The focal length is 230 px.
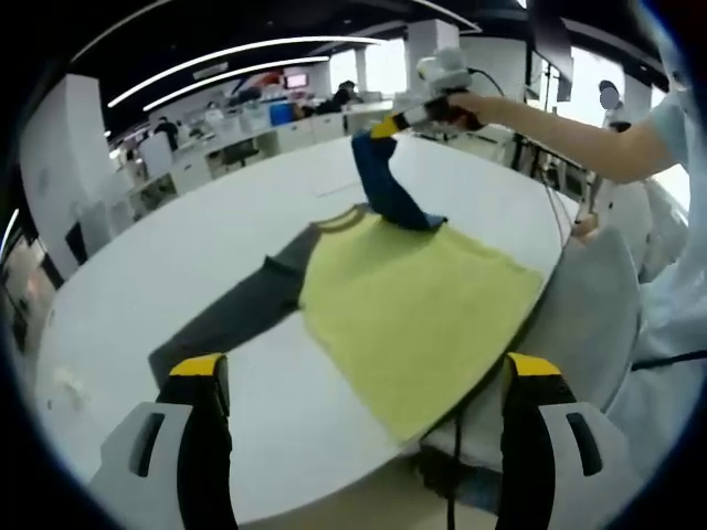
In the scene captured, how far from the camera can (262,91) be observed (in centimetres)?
444.2

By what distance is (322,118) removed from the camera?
2227 mm

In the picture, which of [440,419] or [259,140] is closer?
[440,419]

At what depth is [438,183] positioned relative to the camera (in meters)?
0.662

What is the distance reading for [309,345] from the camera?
302 mm

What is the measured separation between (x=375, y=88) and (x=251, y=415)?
21.483 feet

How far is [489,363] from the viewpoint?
255mm

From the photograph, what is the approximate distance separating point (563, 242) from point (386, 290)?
482 mm

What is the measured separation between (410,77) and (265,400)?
515.9cm

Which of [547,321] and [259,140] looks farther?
[259,140]

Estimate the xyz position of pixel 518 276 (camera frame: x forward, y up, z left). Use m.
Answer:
(0.363, -0.032, -0.287)

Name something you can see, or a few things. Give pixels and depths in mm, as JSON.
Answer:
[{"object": "blue sleeve", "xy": [387, 182], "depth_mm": 389}, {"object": "shirt", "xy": [413, 304], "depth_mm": 341}]

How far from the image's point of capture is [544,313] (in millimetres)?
304

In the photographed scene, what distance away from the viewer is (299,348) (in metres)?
0.298

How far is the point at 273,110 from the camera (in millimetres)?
2005

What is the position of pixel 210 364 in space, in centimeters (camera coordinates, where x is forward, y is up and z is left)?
(8.2, -4.8, 6.9)

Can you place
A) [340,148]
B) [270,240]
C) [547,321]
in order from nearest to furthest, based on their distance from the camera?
[547,321] → [270,240] → [340,148]

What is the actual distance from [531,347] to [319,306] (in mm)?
334
